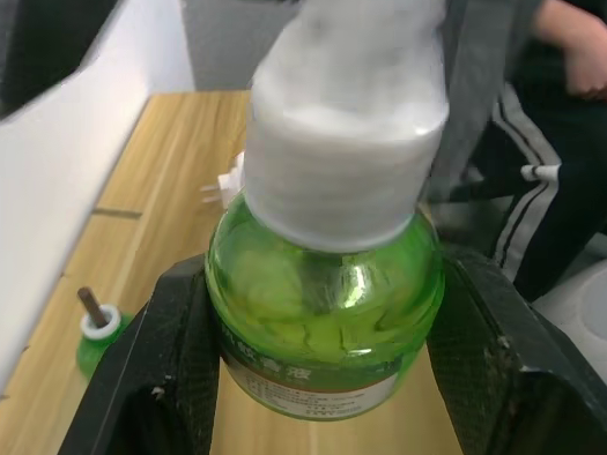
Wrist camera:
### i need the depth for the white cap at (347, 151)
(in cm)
5.6 centimetres

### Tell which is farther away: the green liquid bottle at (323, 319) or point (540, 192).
point (540, 192)

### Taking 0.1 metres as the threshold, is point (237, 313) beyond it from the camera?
no

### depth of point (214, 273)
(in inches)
2.9 inches

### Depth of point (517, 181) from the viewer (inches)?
31.8 inches

